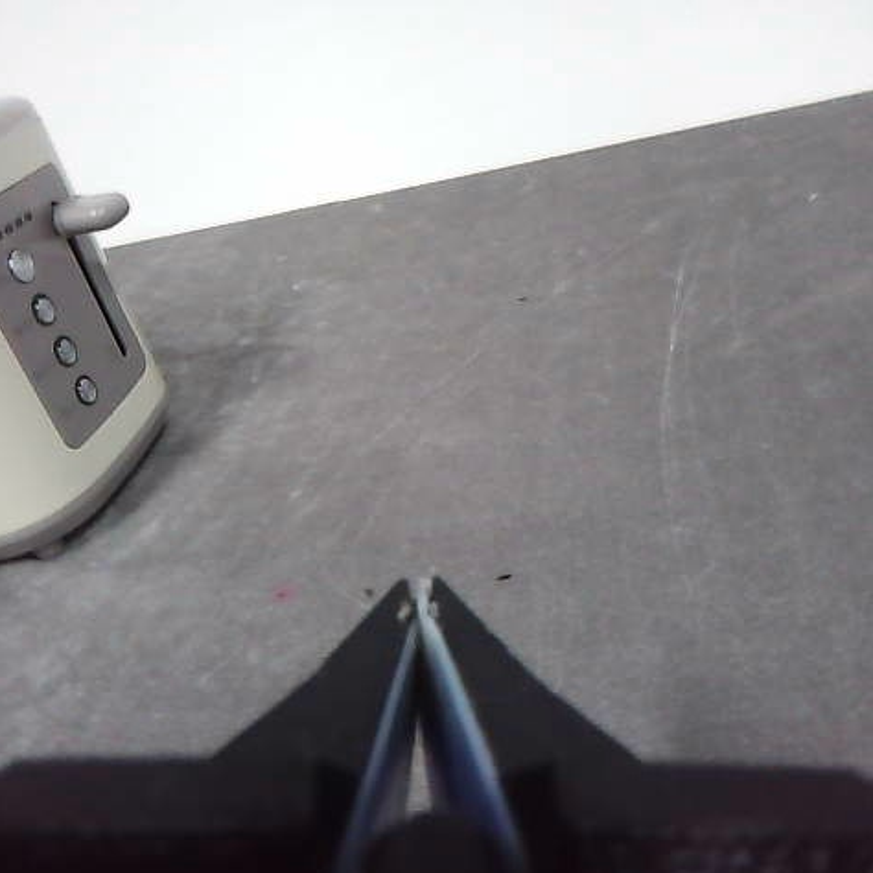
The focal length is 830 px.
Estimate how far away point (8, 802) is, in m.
0.05
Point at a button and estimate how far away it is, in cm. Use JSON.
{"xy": [23, 267], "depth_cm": 35.5}
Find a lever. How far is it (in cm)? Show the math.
Pixel: (80, 212)
Opposite edges: (54, 220), (128, 204)
Apparent size = sqrt((128 - 54)**2 + (220 - 204)**2) = 76 px
Actual size ~ 3.2 cm
Depth = focal length * actual size / apparent size = 830 * 3.2 / 76 = 34.9 cm
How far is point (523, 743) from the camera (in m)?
0.08
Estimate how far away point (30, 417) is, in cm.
35.8
